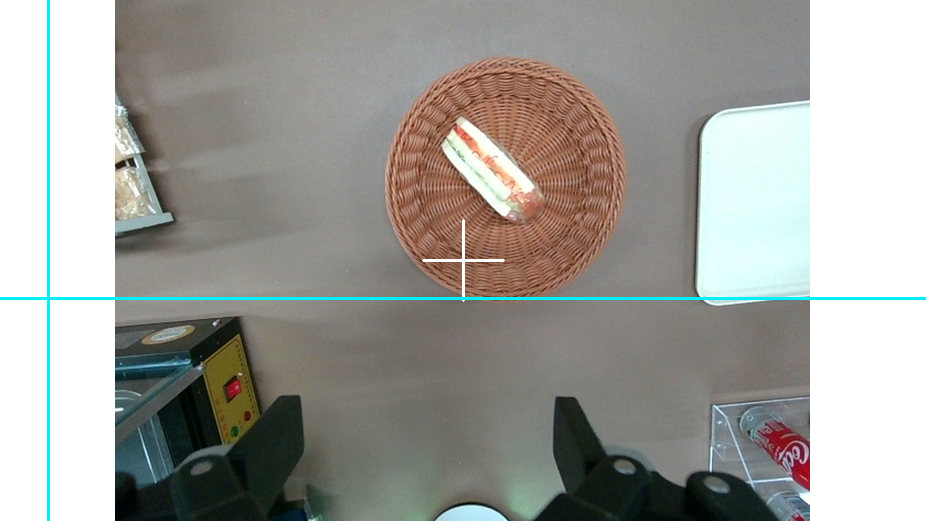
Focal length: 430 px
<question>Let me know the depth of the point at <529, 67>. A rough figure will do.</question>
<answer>Approximately 0.49 metres.</answer>
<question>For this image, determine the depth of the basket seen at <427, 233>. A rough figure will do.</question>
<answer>Around 0.57 metres.</answer>
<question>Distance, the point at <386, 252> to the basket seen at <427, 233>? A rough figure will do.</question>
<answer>Around 0.07 metres, point to point.</answer>
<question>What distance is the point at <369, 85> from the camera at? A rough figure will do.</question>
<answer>Somewhere near 0.55 metres.</answer>
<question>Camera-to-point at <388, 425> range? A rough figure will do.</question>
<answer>It's roughly 0.67 metres from the lens.</answer>
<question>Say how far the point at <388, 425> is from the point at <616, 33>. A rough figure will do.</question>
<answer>Around 0.64 metres.</answer>
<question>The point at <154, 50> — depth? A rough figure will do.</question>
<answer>0.54 metres or so.</answer>
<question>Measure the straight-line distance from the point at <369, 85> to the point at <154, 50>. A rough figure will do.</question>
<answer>Best guess: 0.27 metres.</answer>
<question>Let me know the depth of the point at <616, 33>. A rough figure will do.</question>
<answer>The depth is 0.53 metres.</answer>
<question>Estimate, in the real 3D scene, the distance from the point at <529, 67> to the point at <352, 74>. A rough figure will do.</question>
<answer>I'd say 0.22 metres.</answer>
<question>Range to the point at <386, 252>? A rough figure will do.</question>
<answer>Around 0.60 metres.</answer>
